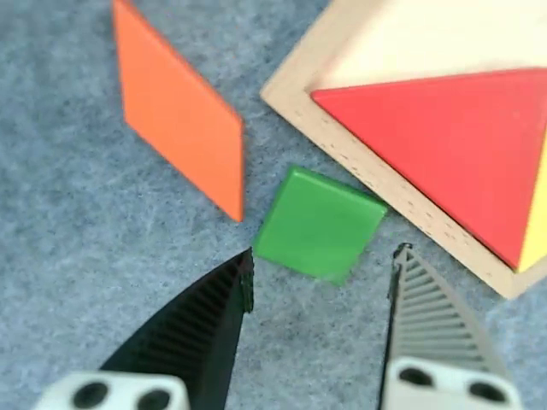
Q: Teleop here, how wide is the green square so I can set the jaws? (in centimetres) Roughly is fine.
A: 4 centimeters
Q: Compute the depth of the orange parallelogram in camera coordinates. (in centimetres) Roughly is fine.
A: 12 centimeters
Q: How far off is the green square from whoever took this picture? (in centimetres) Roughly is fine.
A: 13 centimeters
